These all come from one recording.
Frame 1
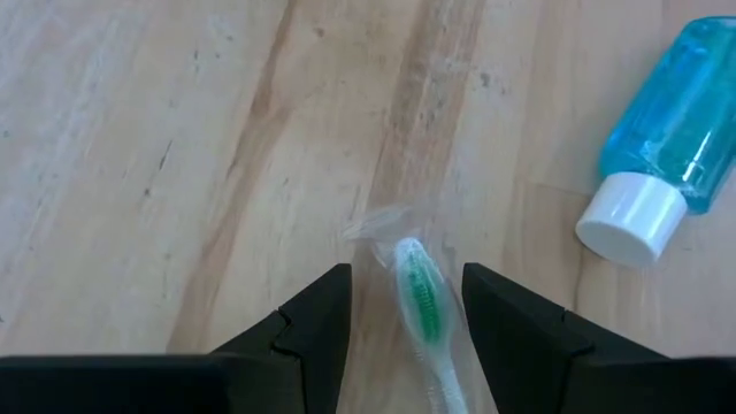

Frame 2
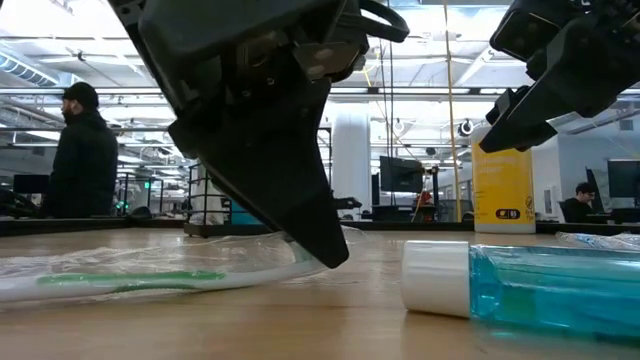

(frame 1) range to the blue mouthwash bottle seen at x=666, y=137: 110 mm
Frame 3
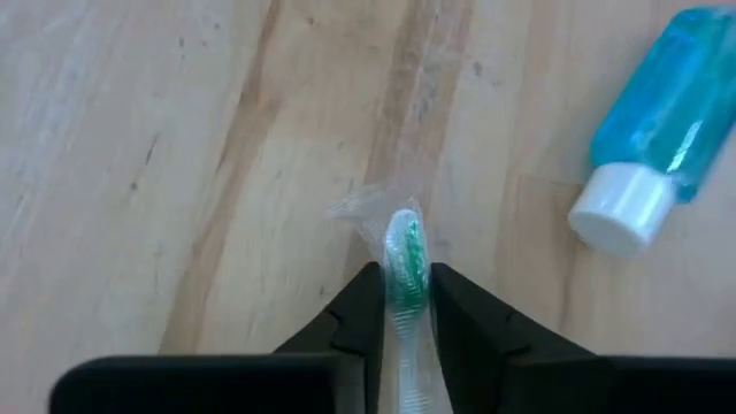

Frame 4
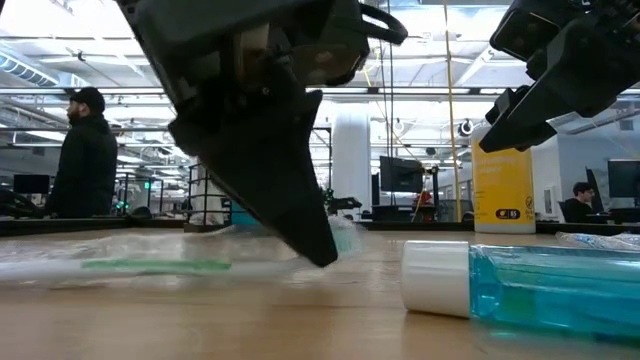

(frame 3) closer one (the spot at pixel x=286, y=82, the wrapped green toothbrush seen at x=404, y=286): the wrapped green toothbrush seen at x=404, y=286
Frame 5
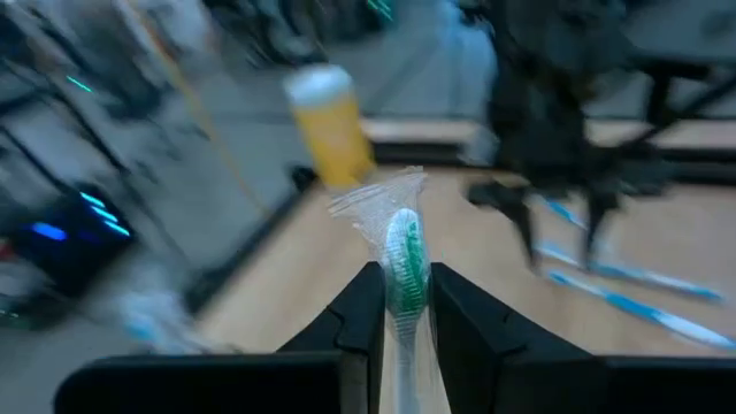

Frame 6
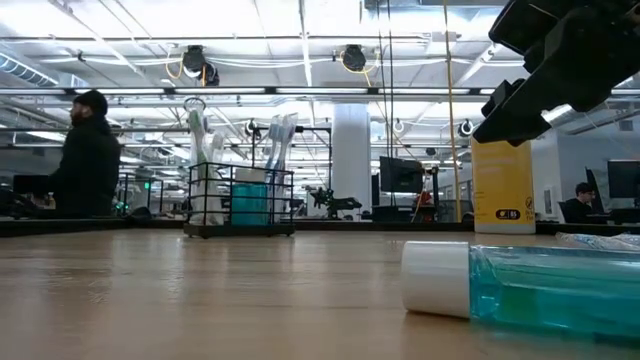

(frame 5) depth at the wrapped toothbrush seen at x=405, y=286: 110 mm
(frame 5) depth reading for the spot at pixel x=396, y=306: 113 mm
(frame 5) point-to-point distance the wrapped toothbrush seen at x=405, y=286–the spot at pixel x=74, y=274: 2647 mm
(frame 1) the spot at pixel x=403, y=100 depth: 131 mm
